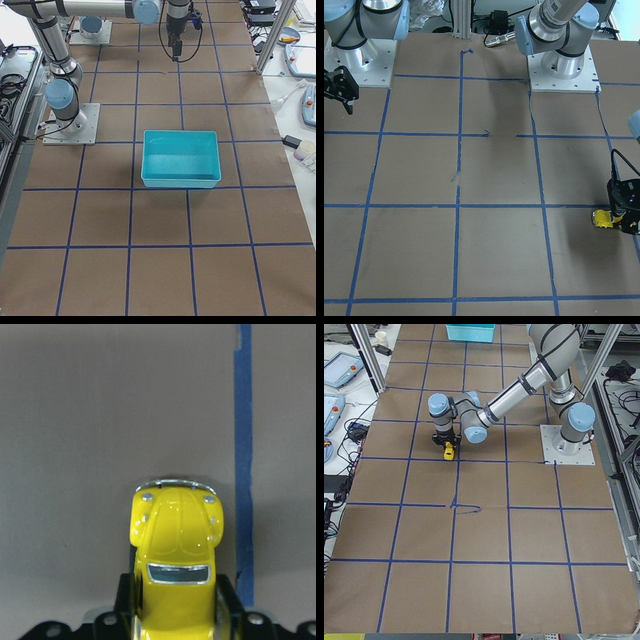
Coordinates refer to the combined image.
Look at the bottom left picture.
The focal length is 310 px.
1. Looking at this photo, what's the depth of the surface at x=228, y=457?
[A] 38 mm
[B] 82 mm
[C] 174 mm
[C]
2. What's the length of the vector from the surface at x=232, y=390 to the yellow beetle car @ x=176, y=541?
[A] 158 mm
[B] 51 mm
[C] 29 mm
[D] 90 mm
[D]
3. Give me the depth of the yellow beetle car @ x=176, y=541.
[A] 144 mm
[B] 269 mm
[A]
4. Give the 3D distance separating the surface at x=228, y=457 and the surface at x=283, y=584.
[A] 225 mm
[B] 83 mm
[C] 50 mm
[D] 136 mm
[B]
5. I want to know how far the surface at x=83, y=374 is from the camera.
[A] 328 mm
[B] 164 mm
[B]
